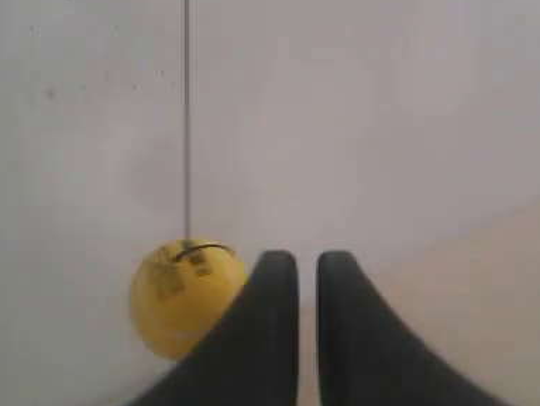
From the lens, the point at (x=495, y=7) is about sixty centimetres away.
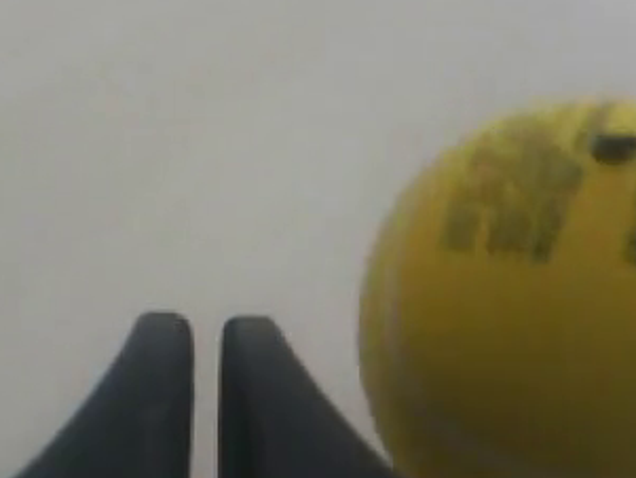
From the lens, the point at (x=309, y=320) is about thirty-seven centimetres away.
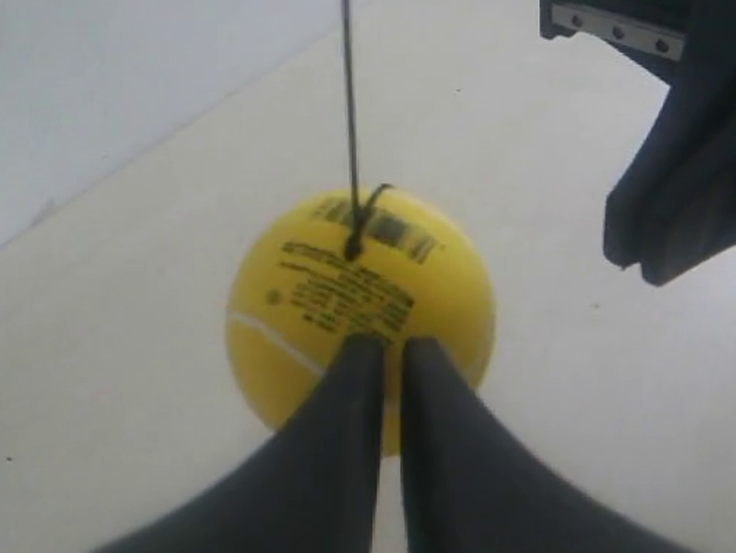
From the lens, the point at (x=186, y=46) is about fifty-four centimetres away.
